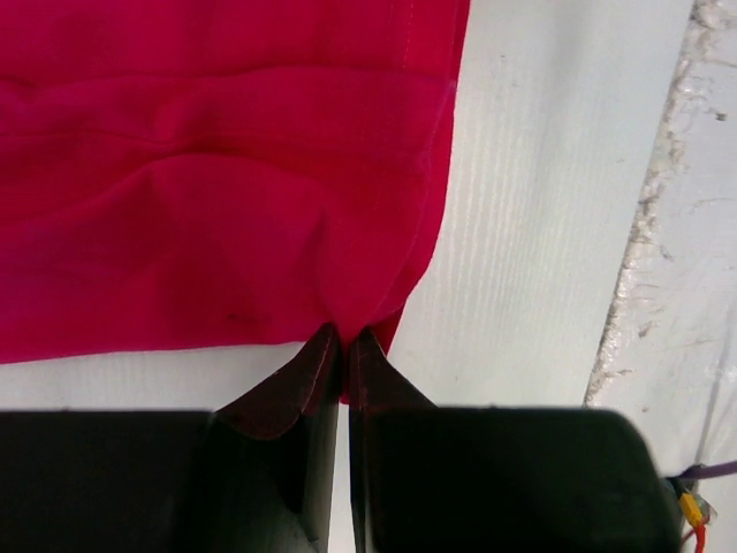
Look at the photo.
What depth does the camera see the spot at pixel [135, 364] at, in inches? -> I'd say 6.1in.
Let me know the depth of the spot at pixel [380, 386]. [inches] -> About 3.7in from the camera.
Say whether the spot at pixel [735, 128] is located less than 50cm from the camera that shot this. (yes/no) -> yes
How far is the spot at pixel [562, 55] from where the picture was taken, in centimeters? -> 17.4cm or so.
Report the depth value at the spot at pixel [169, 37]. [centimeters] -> 13.2cm.
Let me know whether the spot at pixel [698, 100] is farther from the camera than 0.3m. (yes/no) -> no
